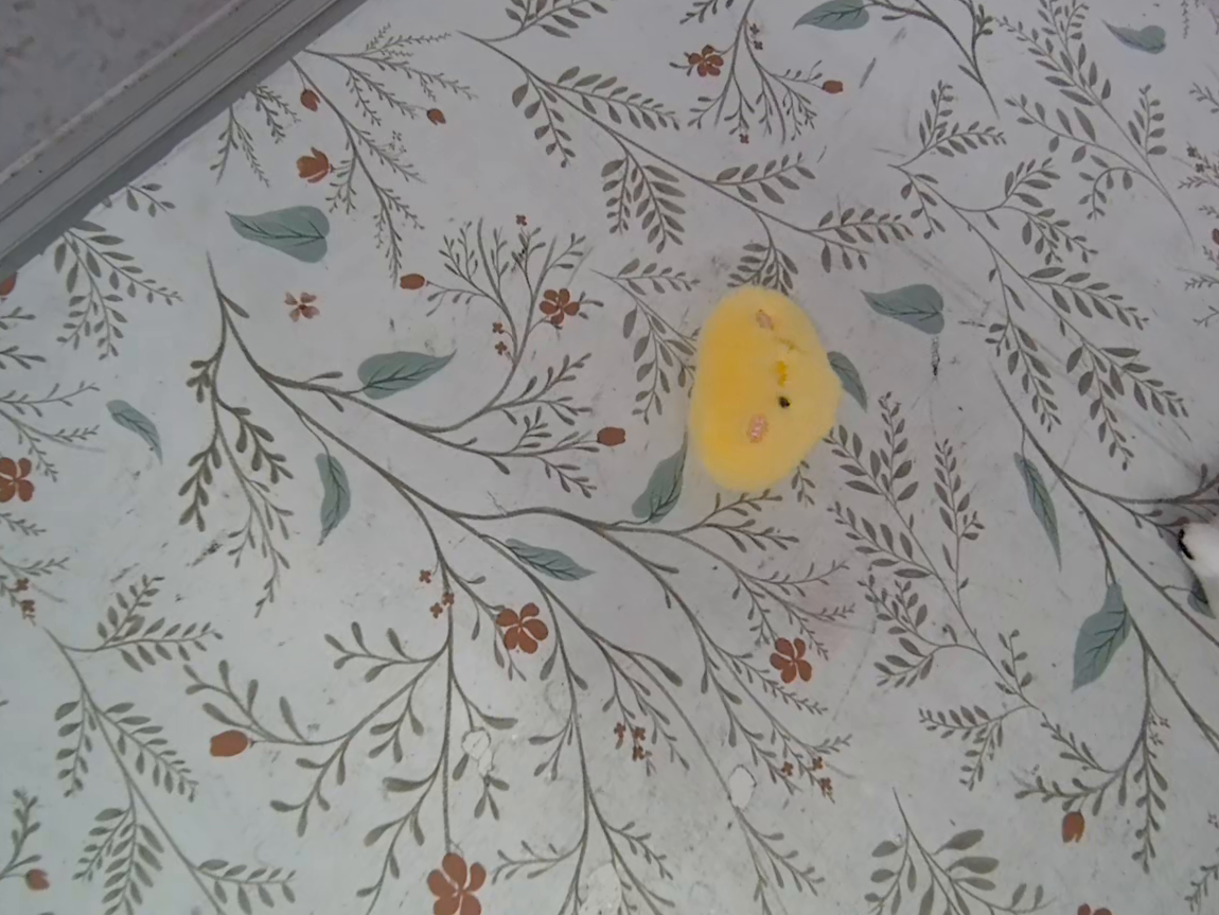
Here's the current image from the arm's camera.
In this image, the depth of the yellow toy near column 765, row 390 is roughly 22.0 centimeters.
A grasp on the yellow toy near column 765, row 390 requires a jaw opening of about 4.6 centimeters.
